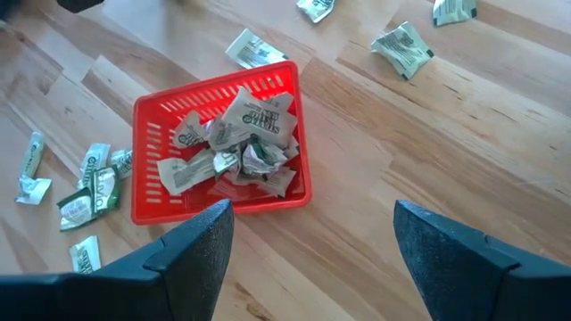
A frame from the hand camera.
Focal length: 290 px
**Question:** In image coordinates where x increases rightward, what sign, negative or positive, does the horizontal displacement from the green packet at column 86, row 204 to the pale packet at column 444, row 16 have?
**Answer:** positive

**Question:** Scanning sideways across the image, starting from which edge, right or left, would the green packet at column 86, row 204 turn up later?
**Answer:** right

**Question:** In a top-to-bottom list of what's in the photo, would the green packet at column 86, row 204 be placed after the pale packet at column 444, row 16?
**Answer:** yes

